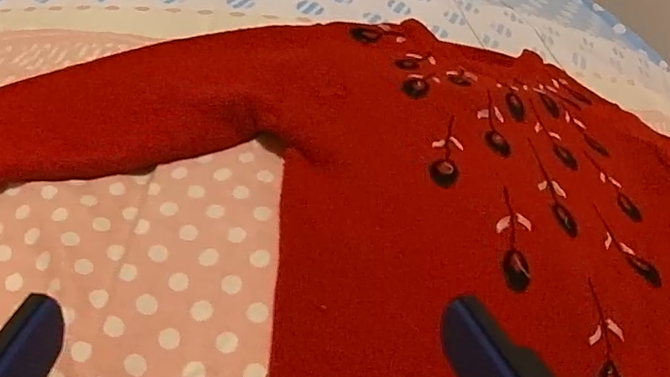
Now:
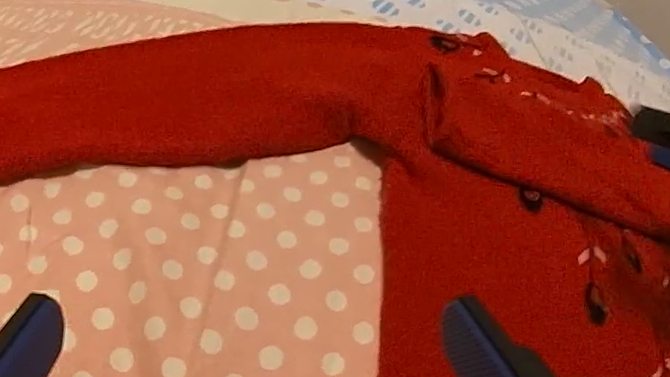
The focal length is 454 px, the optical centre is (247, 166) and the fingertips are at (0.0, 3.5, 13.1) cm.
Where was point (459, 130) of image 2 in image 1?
[368, 115]
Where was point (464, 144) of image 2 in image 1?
[372, 128]
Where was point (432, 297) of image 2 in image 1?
[329, 275]
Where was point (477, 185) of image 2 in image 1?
[384, 166]
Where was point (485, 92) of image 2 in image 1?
[403, 76]
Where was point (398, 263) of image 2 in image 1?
[293, 247]
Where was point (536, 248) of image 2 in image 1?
[447, 221]
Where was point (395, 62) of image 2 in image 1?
[308, 58]
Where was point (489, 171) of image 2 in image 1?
[398, 151]
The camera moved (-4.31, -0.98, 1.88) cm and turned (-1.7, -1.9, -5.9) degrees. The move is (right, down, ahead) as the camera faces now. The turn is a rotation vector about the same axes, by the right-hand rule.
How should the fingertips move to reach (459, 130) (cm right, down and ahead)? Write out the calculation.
Match in image 1: (368, 115)
Lens distortion: too large to triangulate
Depth ≈ 25.1 cm
Right of the camera ≈ 12.7 cm
Down from the camera ≈ -2.2 cm
From the fingertips = (right, down, depth) - fingertips = (12.7, -2.2, 25.1) - (0.0, 3.5, 13.1) = (12.7, -5.7, 12.0) cm
Between the fingers? no
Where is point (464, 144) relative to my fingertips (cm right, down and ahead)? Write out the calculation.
Match in image 1: (372, 128)
Lens distortion: too large to triangulate
Depth ≈ 24.5 cm
Right of the camera ≈ 12.7 cm
Down from the camera ≈ -1.3 cm
From the fingertips = (right, down, depth) - fingertips = (12.7, -1.3, 24.5) - (0.0, 3.5, 13.1) = (12.7, -4.8, 11.4) cm
Between the fingers? no
